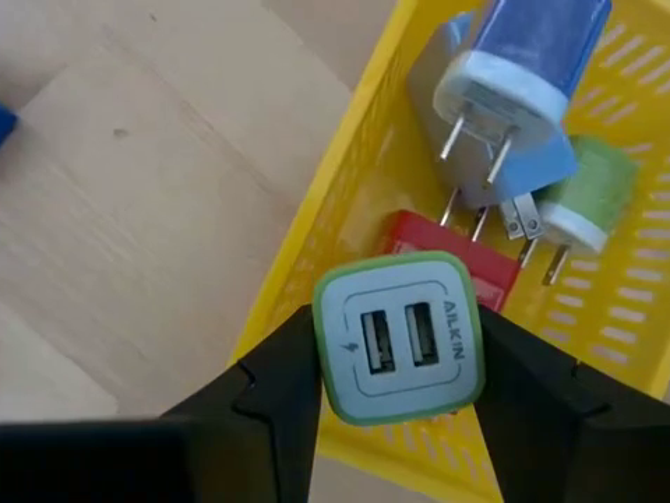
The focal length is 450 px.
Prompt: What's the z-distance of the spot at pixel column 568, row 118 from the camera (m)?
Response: 0.172 m, roughly.

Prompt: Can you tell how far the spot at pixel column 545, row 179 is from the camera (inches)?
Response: 5.2 in, roughly.

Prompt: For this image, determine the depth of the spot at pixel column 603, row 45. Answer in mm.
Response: It's 141 mm away.

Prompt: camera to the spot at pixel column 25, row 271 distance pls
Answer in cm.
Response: Close to 16.1 cm.

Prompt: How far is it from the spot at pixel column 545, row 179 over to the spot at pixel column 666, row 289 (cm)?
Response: approx 4.9 cm

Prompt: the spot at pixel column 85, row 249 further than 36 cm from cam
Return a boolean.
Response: False

